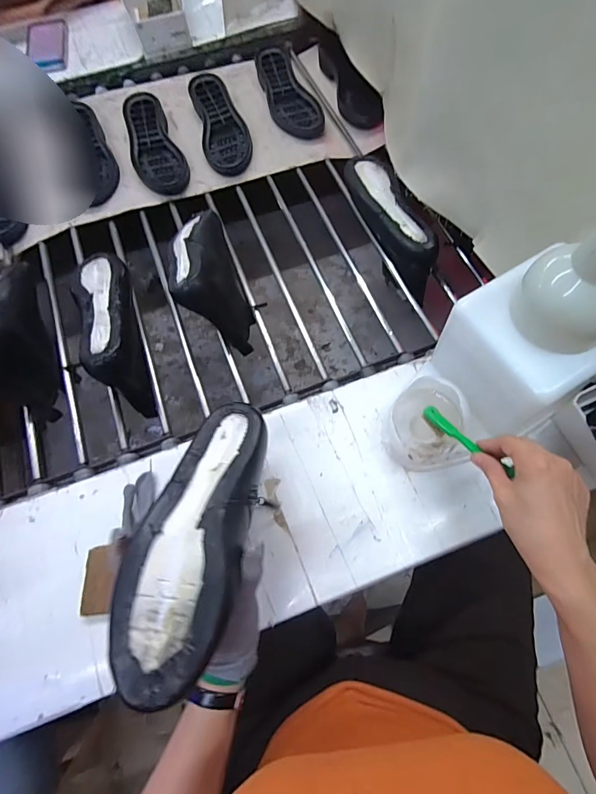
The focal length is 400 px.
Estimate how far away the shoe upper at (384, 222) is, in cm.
62.5
